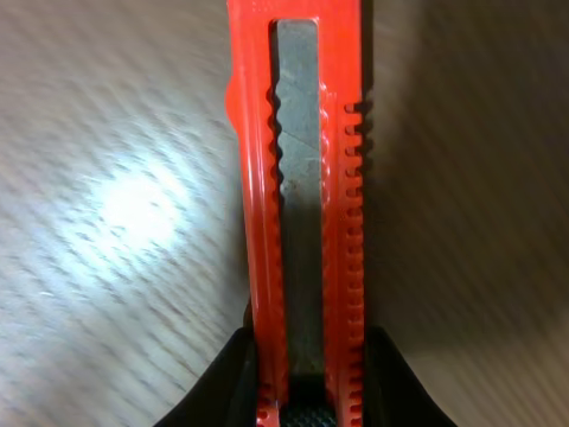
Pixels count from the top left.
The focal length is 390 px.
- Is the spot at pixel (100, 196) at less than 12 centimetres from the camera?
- yes
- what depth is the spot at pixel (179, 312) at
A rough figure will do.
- 10 centimetres
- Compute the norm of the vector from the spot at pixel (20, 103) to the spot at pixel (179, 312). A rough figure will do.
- 6 centimetres
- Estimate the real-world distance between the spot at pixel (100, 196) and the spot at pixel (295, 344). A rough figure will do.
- 6 centimetres
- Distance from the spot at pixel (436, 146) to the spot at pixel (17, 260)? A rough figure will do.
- 10 centimetres
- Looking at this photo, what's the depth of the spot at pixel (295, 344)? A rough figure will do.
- 9 centimetres
